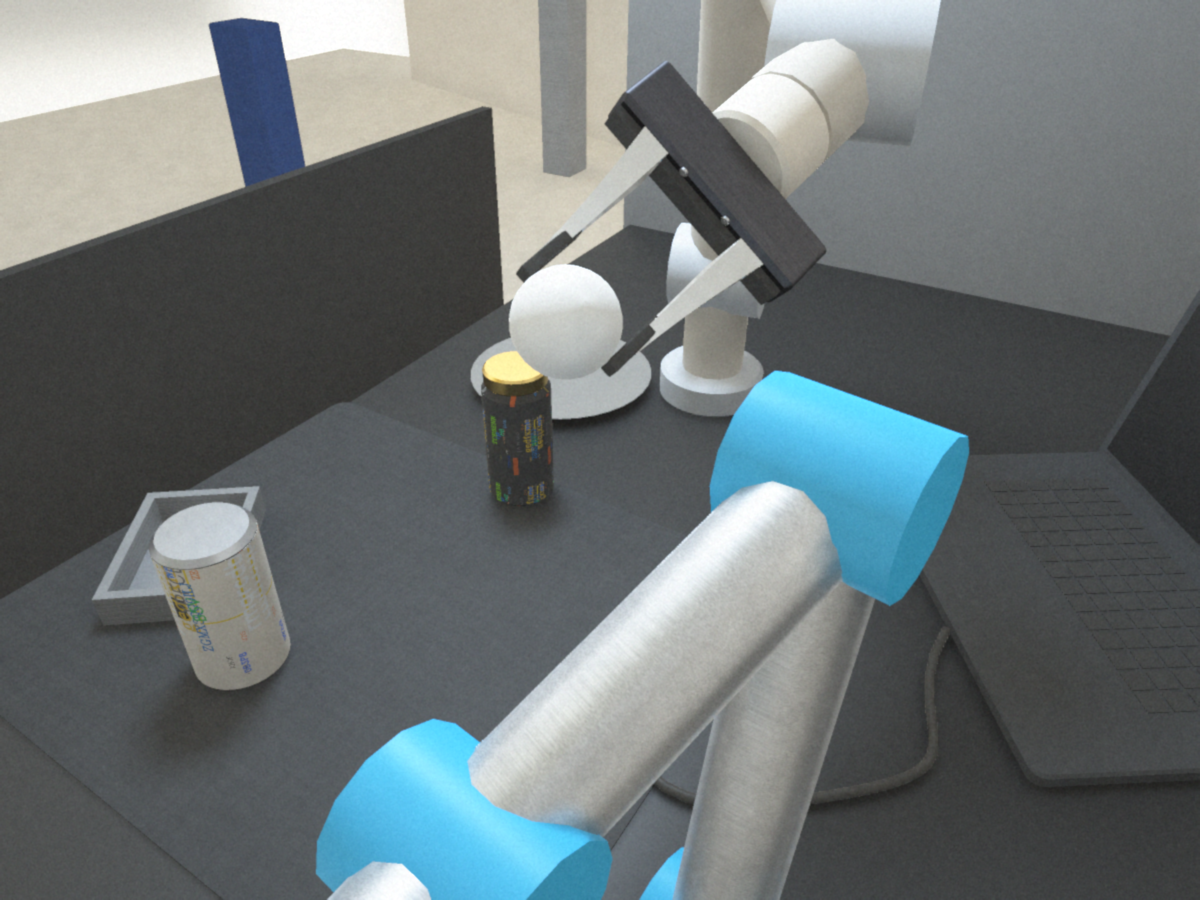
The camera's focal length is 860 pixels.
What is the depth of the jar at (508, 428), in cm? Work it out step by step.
Real span ≈ 5.7 cm
Endpoints: (484, 430), (551, 426)
Span in the image = √((551 - 484)² + (430 - 426)²) = 67 px
Distance from the camera = focal length · real span / span in the image = 860 · 5.7 / 67 = 73.2 cm
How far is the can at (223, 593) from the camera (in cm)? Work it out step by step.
Real span ≈ 13.2 cm
Endpoints: (191, 507), (257, 683)
Span in the image = √((257 - 191)² + (683 - 507)²) = 188 px
Distance from the camera = focal length · real span / span in the image = 860 · 13.2 / 188 = 60.4 cm
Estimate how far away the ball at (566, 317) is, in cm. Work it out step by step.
Real span ≈ 5.5 cm
Endpoints: (566, 265), (566, 379)
Span in the image = 379 - 265 = 114 px
Distance from the camera = focal length · real span / span in the image = 860 · 5.5 / 114 = 41.5 cm
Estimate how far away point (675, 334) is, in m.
1.07
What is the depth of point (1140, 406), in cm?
79.5
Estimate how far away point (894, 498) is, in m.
0.23
